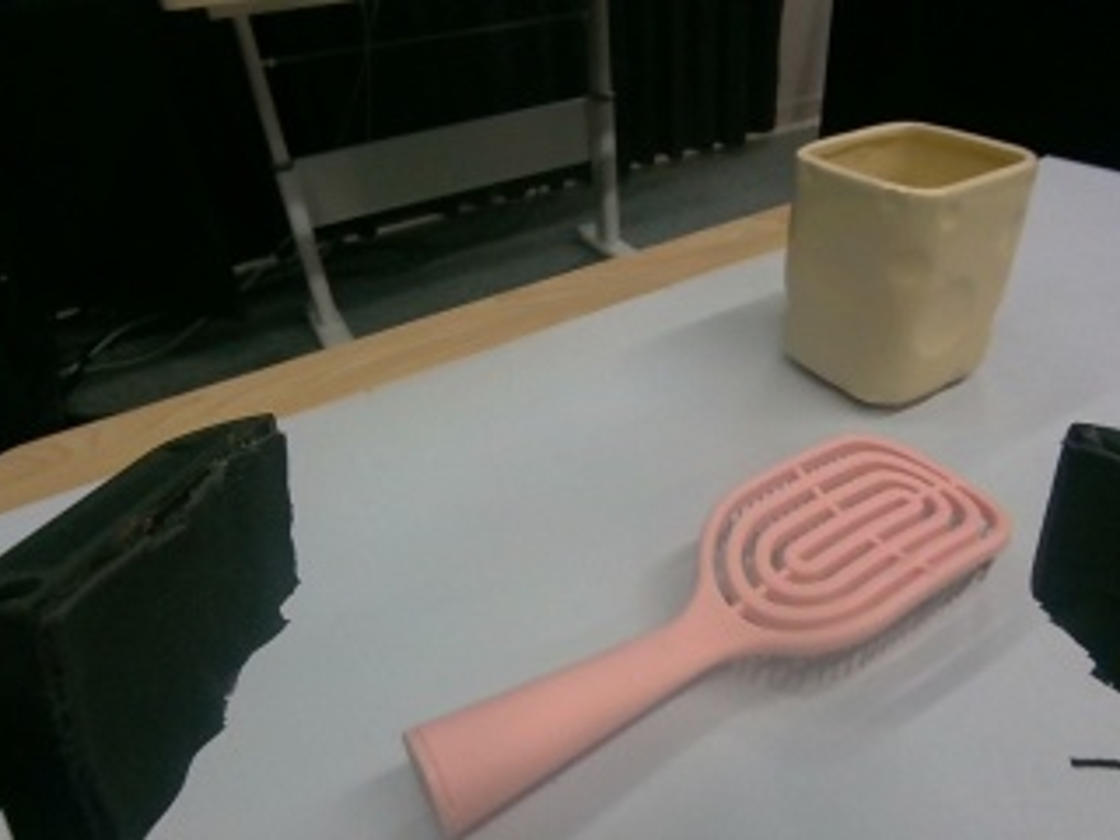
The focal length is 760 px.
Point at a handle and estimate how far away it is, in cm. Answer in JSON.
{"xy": [484, 750], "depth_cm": 20.2}
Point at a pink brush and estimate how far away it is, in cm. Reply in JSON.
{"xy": [855, 530], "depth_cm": 26.4}
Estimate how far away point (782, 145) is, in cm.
264.8
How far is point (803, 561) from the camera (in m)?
0.26
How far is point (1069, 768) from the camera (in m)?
0.22
